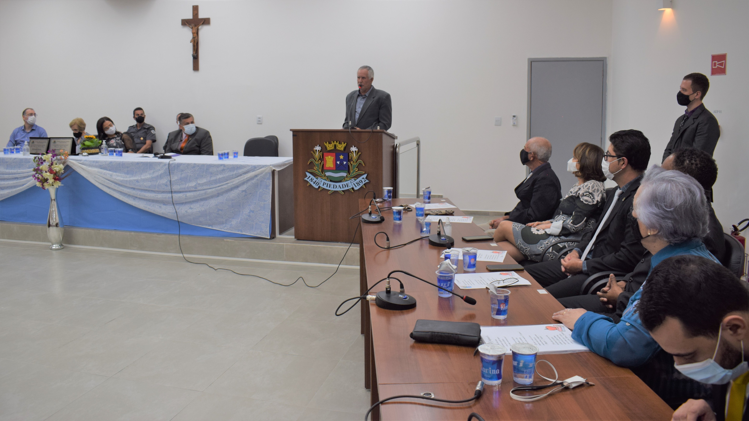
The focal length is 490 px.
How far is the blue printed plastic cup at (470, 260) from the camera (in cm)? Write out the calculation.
Opposite edges: (469, 247), (469, 271)
Physical size ~ 9.9 cm
Size in the image = 271 - 247 = 24 px
Depth = focal length * physical size / size in the image = 490 * 9.9 / 24 = 202.1 cm
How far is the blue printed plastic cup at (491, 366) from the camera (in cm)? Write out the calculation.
Opposite edges: (491, 343), (491, 385)
Physical size ~ 9.6 cm
Size in the image = 385 - 343 = 42 px
Depth = focal length * physical size / size in the image = 490 * 9.6 / 42 = 112.0 cm
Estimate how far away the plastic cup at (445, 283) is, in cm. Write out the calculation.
Opposite edges: (445, 270), (445, 297)
Physical size ~ 9.4 cm
Size in the image = 297 - 270 = 27 px
Depth = focal length * physical size / size in the image = 490 * 9.4 / 27 = 170.6 cm
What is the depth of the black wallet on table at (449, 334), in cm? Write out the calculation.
Opposite edges: (410, 333), (480, 337)
Physical size ~ 19.6 cm
Size in the image = sqrt((480 - 410)**2 + (337 - 333)**2) = 70 px
Depth = focal length * physical size / size in the image = 490 * 19.6 / 70 = 137.2 cm
